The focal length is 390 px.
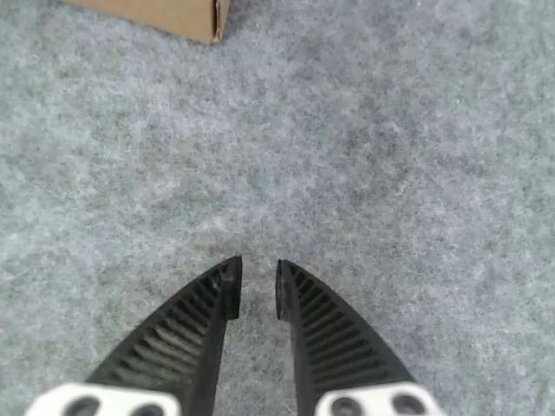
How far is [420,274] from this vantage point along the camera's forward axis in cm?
15.0

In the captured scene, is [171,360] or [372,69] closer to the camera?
[171,360]

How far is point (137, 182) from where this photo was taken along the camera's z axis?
0.14 m

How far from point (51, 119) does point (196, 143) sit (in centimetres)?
5.0

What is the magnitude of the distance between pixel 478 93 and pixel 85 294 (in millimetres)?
166

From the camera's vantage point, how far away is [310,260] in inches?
5.74

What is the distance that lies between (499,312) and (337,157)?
8.7 centimetres

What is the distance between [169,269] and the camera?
0.14 metres

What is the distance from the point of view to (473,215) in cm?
15.4

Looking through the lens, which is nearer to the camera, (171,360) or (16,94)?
(171,360)

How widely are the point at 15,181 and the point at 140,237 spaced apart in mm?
46

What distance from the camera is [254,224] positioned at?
0.473 feet

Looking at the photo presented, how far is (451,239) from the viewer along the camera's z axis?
0.501ft

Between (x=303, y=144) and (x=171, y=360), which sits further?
(x=303, y=144)

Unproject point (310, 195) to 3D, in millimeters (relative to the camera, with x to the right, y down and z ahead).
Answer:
(10, -5, 147)

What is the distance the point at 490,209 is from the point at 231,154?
103 mm

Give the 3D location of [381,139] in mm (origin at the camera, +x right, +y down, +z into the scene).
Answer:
(38, -27, 152)

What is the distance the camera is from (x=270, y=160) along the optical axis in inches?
5.76

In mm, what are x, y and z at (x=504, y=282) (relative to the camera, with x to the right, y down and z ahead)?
(86, 29, 154)

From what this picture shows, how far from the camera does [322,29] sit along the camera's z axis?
15.2 centimetres

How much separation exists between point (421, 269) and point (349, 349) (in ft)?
0.24
